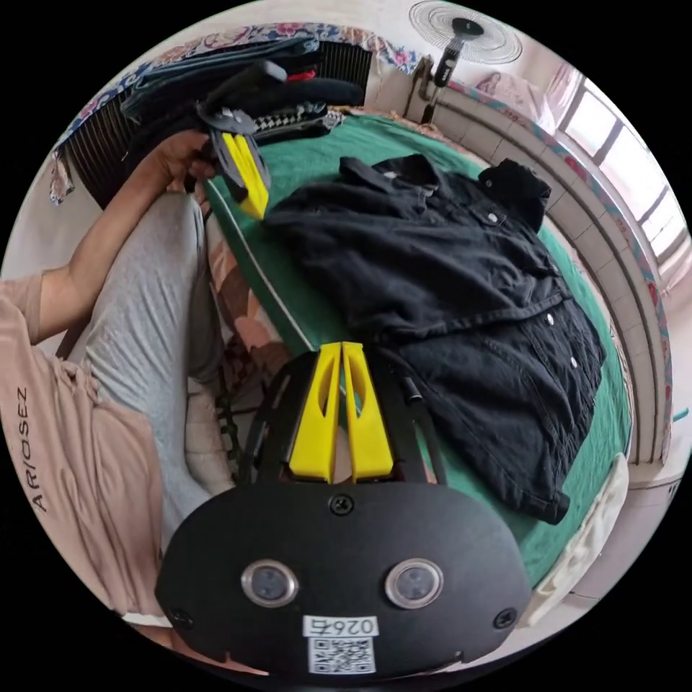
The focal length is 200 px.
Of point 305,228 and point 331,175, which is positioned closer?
point 305,228

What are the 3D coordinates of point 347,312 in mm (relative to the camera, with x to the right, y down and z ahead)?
(0, -89, 438)

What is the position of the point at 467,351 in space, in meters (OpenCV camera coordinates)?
(0.296, -0.005, 0.446)

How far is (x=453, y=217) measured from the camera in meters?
0.584

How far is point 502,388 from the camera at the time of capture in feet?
1.403

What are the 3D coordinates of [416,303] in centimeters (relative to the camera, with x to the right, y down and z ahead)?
(15.4, -11.1, 42.8)

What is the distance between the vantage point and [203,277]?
59.2cm

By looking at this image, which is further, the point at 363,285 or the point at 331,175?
the point at 331,175

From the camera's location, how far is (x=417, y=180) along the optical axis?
0.625 m

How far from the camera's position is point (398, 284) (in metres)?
0.434

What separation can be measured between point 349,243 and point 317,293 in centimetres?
14.2

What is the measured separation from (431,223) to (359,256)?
1.092 ft

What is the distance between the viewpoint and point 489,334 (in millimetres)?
477

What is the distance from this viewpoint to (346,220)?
447mm

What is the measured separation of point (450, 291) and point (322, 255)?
0.318 m

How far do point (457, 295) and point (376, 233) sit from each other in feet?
0.818

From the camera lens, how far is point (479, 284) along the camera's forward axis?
0.466 meters

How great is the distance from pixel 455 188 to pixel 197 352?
4.298 ft

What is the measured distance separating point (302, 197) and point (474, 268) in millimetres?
564

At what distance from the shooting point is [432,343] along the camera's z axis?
1.431 feet
